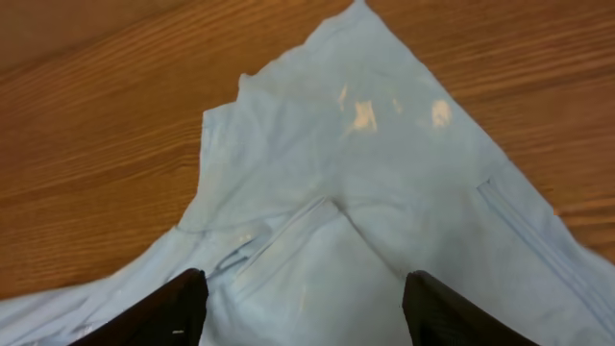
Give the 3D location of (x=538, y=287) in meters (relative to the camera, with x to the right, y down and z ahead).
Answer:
(0.132, 0.065, 0.174)

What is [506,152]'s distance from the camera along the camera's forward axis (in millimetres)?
196

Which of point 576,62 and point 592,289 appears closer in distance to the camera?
point 592,289

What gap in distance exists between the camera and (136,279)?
0.246 m

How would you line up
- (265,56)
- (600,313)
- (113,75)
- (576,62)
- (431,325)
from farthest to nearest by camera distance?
1. (113,75)
2. (265,56)
3. (576,62)
4. (600,313)
5. (431,325)

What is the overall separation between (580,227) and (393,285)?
111mm

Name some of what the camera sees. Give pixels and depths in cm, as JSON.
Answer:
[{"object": "cloth", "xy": [355, 211], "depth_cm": 21.1}]

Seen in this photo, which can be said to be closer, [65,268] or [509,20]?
[509,20]

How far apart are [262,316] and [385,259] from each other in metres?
0.093

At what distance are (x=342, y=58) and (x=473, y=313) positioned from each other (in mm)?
210

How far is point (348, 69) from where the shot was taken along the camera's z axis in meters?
0.236

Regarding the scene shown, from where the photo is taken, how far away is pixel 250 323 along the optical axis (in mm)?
217

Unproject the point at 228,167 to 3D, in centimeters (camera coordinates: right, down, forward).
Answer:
(-6.0, -0.3, 24.3)

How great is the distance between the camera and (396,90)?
0.719ft

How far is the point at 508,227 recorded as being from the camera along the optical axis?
183 mm

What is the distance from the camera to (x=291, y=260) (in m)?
0.217

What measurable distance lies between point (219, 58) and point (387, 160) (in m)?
0.179

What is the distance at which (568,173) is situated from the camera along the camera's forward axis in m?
0.184
